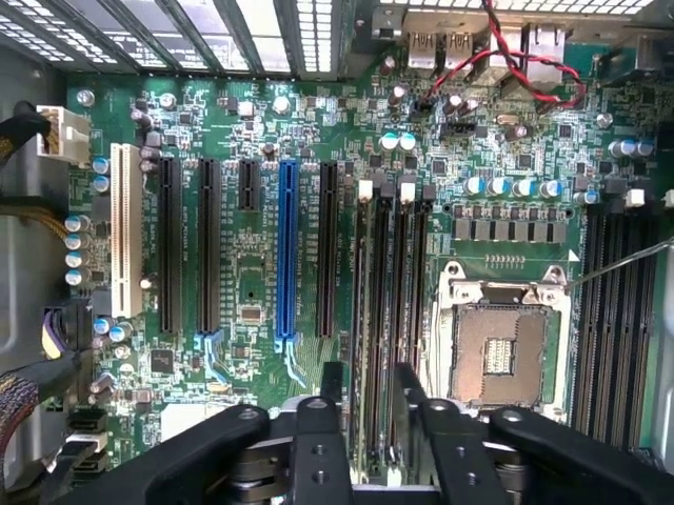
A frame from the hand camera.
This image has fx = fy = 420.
The ram at (364,305) is how far from the camera? (Unit: centimetres) A rough figure will do. Digits only. 22
What's the camera's distance to pixel (350,245)? (Unit: centimetres) A rough figure will do. Digits only. 22
How far back from the lens is pixel (635,85)? (Unit: centimetres) A rough figure will do. Digits only. 22
Where along the depth axis is pixel (354,153), counting from the camera? (Unit: centimetres) A rough figure will do. Digits only. 22
Need depth of pixel (463,347) from the camera. (Unit: centimetres) A rough figure will do. Digits only. 22
So how far away from us is pixel (62,257) in this picture? (Unit: centimetres) A rough figure will do. Digits only. 22
What depth would a depth sensor at the camera report for pixel (552,296)? (Unit: centimetres) A rough figure will do. Digits only. 22
From where this photo was taken, how far away is pixel (542,269)? (Unit: centimetres) A rough figure will do. Digits only. 22
